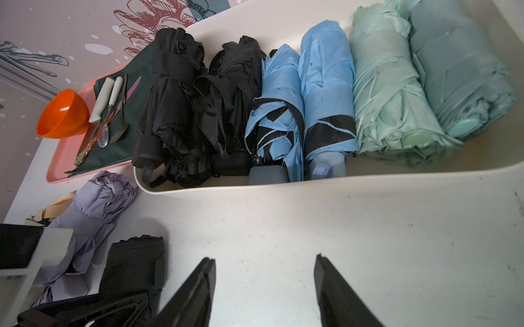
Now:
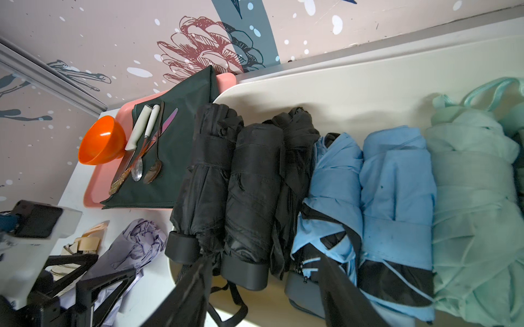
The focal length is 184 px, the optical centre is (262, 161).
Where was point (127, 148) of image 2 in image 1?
[91, 120]
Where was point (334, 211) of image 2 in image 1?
[277, 94]
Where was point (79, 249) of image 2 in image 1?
[44, 217]
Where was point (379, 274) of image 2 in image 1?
[316, 131]
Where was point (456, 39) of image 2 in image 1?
out of view
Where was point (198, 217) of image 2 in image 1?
[159, 116]
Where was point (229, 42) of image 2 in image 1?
[186, 6]
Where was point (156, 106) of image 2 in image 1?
[119, 78]
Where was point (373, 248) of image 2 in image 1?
[310, 116]
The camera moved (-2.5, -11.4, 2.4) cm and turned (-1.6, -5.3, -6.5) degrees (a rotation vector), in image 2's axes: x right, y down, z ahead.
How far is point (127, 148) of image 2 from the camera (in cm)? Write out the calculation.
Match in image 1: (91, 120)
Lens distortion: small
Corrected for the turn = (91, 120) rotated by (1.6, 5.3, 6.5) degrees = (125, 101)
Parallax in y = 101 - 148 = -47 px
Pixels from centre = 101 - 161 = -60 px
Depth = (focal length * move down - pixels from centre * move ahead) / parallax = (184 * (-11.4) - (-60) * 2.4) / (-47) = (-2097.6 - (-144)) / (-47) = -1953.6 / (-47) = 41.6 cm
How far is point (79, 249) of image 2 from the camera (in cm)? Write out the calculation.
Match in image 1: (44, 217)
Lens distortion: small, but non-square pixels can throw off triangulation
Depth by eye ≈ 34.5 cm
